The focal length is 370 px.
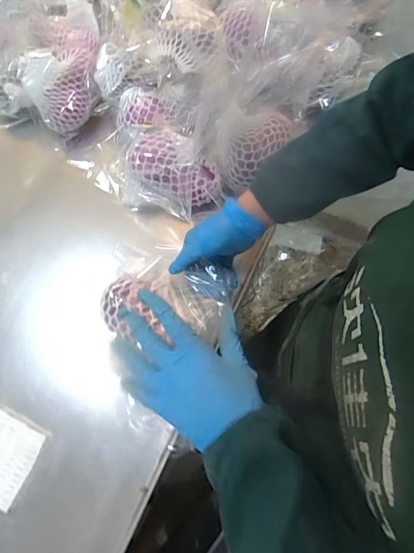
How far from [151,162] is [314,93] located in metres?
0.308

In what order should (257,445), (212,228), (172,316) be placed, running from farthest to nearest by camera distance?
(212,228) > (172,316) > (257,445)

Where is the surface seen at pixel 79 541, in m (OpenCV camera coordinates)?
(-0.150, 0.286, 0.477)

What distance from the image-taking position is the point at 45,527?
1.585 feet

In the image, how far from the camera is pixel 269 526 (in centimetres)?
31.6

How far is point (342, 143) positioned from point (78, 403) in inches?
18.34

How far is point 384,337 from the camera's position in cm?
28.1

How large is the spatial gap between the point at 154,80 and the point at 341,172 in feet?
1.045

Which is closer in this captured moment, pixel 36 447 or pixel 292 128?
pixel 36 447

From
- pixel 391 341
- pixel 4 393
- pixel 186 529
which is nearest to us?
pixel 391 341

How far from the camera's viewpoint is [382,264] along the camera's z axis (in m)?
0.303

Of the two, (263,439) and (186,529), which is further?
(186,529)

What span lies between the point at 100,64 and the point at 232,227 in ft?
1.246

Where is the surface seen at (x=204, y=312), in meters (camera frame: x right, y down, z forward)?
(-0.008, 0.035, 0.482)

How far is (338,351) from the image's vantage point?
0.360m

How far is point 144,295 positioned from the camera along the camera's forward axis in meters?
0.375

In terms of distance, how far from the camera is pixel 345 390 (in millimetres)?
340

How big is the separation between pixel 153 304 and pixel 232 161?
26.7cm

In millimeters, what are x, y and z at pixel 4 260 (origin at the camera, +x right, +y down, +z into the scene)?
(-325, -32, 559)

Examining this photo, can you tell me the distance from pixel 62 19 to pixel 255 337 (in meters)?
1.060

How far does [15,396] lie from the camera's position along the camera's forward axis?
0.521 m

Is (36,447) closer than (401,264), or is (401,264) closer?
(401,264)

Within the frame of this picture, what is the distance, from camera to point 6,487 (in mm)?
480
